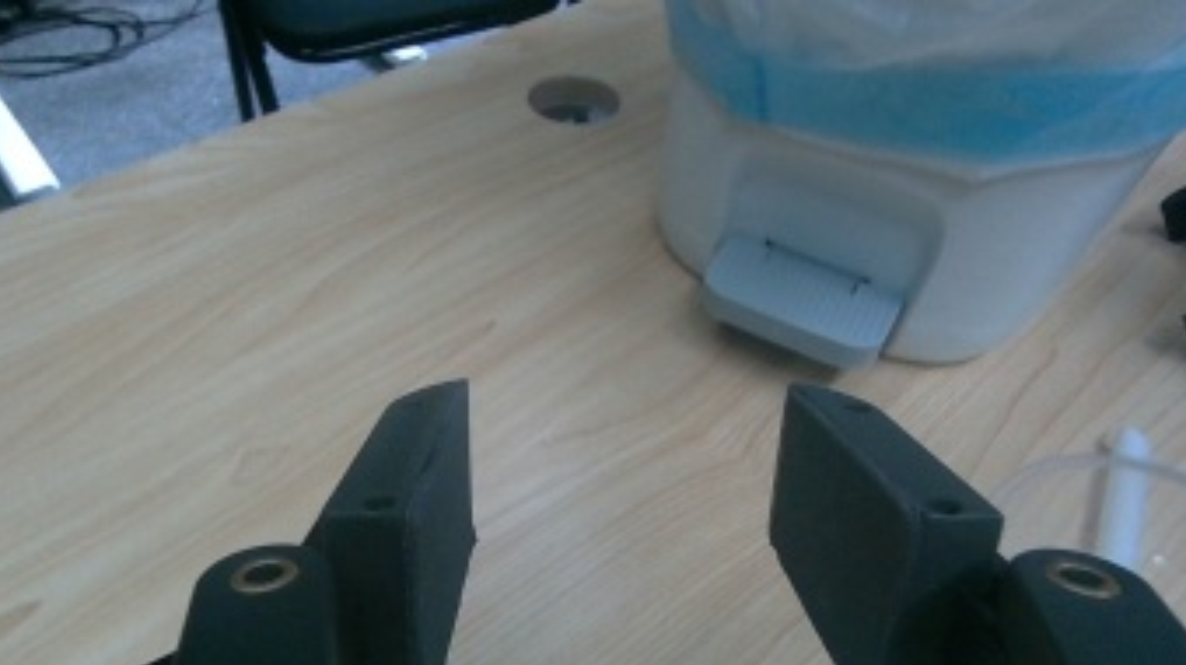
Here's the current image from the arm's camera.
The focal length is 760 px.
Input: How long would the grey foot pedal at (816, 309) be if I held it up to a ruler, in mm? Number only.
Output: 67
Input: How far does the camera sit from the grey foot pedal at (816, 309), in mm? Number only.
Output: 268
